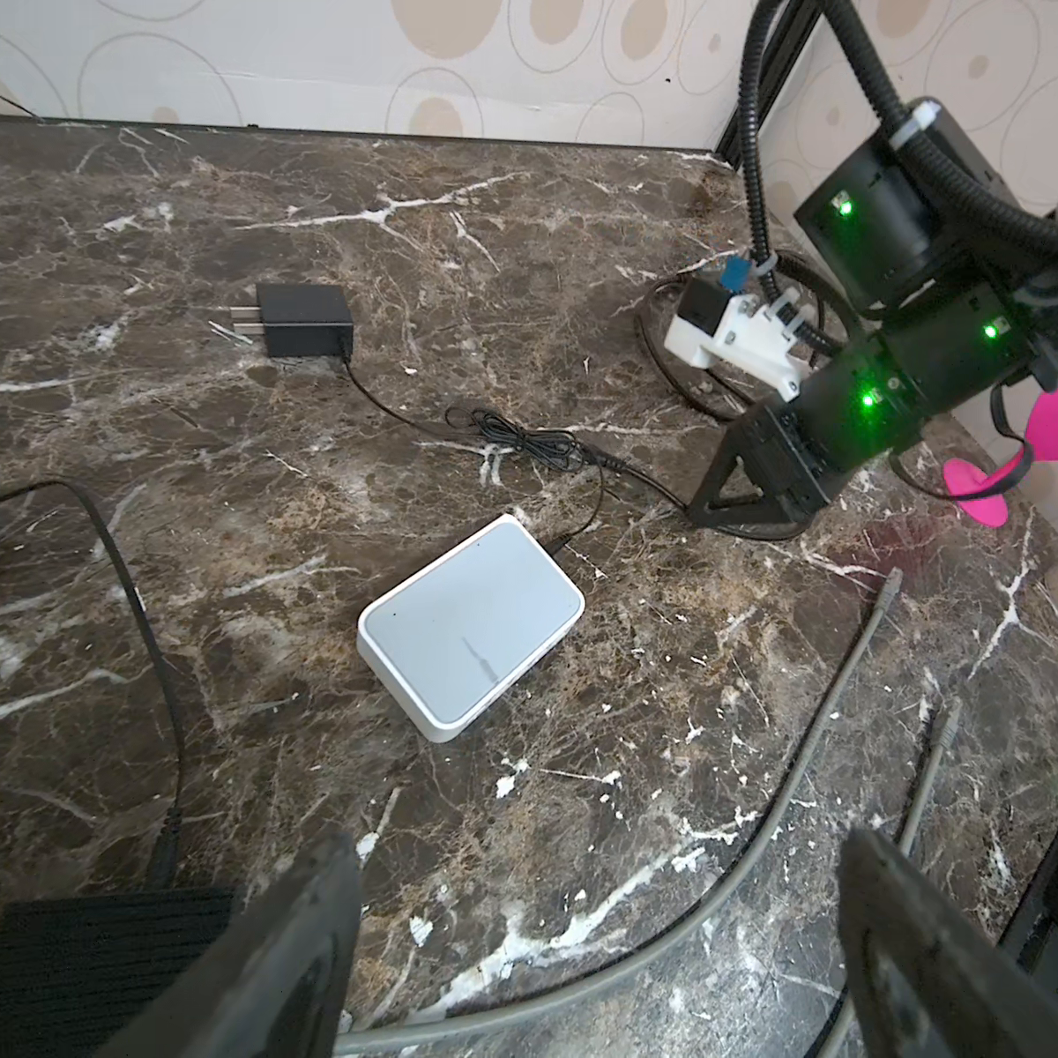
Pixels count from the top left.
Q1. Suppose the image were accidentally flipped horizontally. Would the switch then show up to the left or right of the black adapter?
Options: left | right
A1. left

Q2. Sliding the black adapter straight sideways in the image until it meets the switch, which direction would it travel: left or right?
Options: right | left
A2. right

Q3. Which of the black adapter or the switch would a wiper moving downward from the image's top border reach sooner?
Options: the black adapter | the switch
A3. the black adapter

